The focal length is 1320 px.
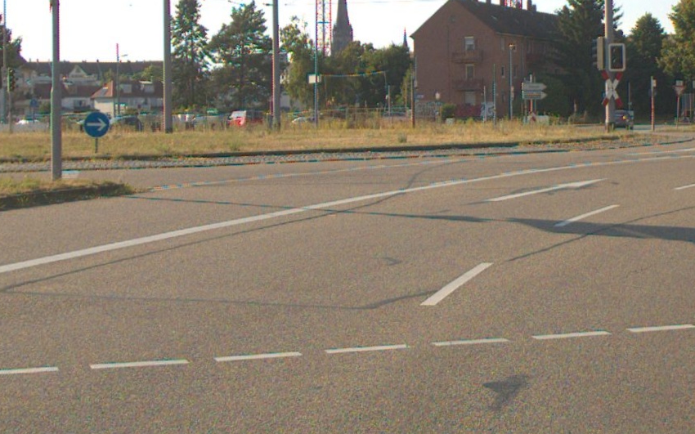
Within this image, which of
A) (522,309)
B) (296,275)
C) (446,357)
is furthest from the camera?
(296,275)

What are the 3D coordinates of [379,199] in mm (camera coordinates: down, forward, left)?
(-247, 20256, -493)

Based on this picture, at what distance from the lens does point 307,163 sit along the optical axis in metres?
30.0

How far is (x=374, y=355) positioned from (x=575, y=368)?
4.04 ft

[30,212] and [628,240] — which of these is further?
[30,212]

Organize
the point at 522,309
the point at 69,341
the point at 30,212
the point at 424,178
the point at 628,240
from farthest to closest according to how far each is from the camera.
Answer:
1. the point at 424,178
2. the point at 30,212
3. the point at 628,240
4. the point at 522,309
5. the point at 69,341

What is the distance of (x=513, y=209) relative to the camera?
1840 centimetres

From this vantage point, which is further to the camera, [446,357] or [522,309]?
[522,309]

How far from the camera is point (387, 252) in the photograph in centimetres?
1350

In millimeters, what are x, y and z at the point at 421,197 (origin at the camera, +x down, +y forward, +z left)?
(-279, 20324, -1140)

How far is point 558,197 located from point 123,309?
36.4 feet

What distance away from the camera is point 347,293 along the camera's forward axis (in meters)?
10.7

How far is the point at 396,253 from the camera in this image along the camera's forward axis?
13.6 meters

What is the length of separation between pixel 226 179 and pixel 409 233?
33.4ft

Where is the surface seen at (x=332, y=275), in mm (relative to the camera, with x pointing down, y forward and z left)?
(488, 11822, 125)

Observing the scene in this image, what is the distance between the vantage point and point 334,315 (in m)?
9.65

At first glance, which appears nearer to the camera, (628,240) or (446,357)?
(446,357)

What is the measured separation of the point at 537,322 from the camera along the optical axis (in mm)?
9227

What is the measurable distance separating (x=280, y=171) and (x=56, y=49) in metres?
6.86

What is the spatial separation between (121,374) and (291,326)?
187 cm

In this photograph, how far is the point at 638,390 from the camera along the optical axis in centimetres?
710

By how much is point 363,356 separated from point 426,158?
23.2 meters

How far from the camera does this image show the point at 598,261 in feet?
41.5
